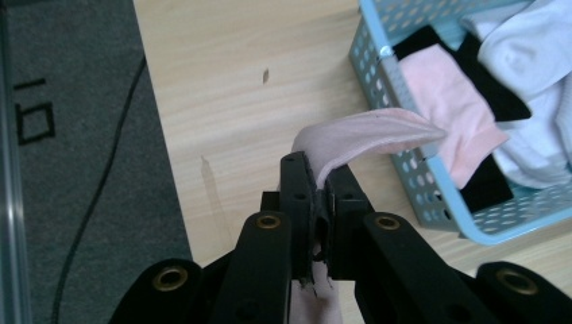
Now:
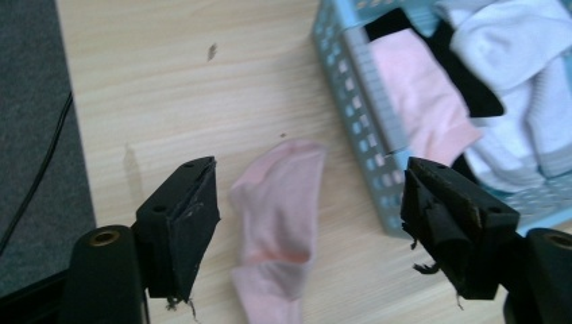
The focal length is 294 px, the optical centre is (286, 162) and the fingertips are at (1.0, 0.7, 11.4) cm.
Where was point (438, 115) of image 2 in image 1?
[466, 122]
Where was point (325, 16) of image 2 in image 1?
[362, 42]
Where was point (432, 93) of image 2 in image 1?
[460, 102]
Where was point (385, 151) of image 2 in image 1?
[418, 158]
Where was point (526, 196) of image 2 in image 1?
[552, 192]
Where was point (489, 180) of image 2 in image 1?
[517, 177]
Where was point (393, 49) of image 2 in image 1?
[422, 64]
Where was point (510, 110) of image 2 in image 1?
[538, 112]
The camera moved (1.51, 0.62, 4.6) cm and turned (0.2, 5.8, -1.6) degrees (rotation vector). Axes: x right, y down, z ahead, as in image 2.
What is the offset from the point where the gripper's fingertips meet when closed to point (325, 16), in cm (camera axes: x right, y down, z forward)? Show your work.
Match in image 1: (362, 42)
Lens distortion: small
With the camera's turn undone = (362, 42) rotated by (-0.2, -5.8, 1.6) degrees = (334, 47)
Disparity in y = 47 − 16 = 31 px
Pixels from centre = 47 − 162 = -115 px
Depth = (focal length × move down − pixels from centre × move ahead) / disparity = (294 × 0.62 − (-115) × 4.6) / 31 = (182.28 − (-529)) / 31 = 711.28 / 31 = 22.9 cm
Right of the camera = (x − centre x) × depth / focal length = (325 − 286) × 22.9 / 294 = 3.0 cm
Down from the camera = (y − centre y) × depth / focal length = (16 − 162) × 22.9 / 294 = -11.4 cm
From the fingertips = (right, down, depth) − fingertips = (3.0, -11.4, 22.9) − (1.0, 0.7, 11.4) = (2.0, -12.1, 11.5) cm
Is that point where the fingertips would close? no
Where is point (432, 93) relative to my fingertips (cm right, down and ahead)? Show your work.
Match in image 1: (460, 102)
Lens distortion: small
With the camera's turn undone = (460, 102) rotated by (-0.2, -5.8, 1.6) degrees = (423, 110)
Disparity in y = 110 − 93 = 17 px
Pixels from centre = 110 − 162 = -52 px
Depth = (focal length × move down − pixels from centre × move ahead) / disparity = (294 × 0.62 − (-52) × 4.6) / 17 = (182.28 − (-239.2)) / 17 = 421.48 / 17 = 24.8 cm
Right of the camera = (x − centre x) × depth / focal length = (432 − 286) × 24.8 / 294 = 12.3 cm
Down from the camera = (y − centre y) × depth / focal length = (93 − 162) × 24.8 / 294 = -5.8 cm
From the fingertips = (right, down, depth) − fingertips = (12.3, -5.8, 24.8) − (1.0, 0.7, 11.4) = (11.3, -6.5, 13.4) cm
Is that point where the fingertips would close? no
